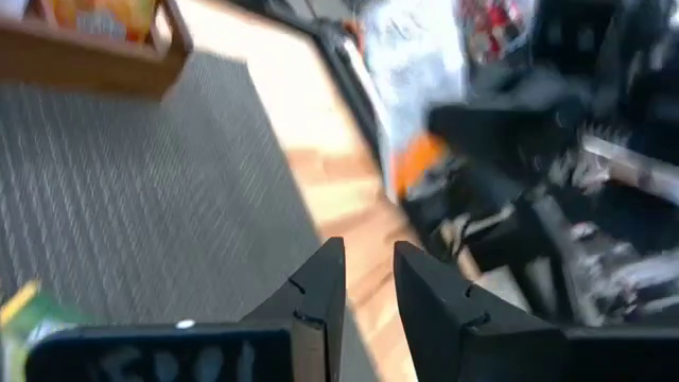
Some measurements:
camera to the spot at pixel (181, 109) distance pls
Report lengths in centimeters. Just the number. Answer: 30
Distance of the spot at pixel (301, 222) from the lens, in centimeters? Just the number. Answer: 36
Depth reading at the spot at pixel (539, 152), in centimeters? Just the number. Answer: 18
Estimate how far from the lens the spot at pixel (501, 153) is. Report lengths in centimeters. Just the number. Answer: 18
distance camera the spot at pixel (25, 326)
Report lengths in centimeters. Just the number. Answer: 16
I'd like the distance from the camera to the spot at pixel (35, 207). Report lengths in centimeters. Just the number. Answer: 19
The spot at pixel (522, 99) is how far from the camera, in centimeters? Just the number. Answer: 18
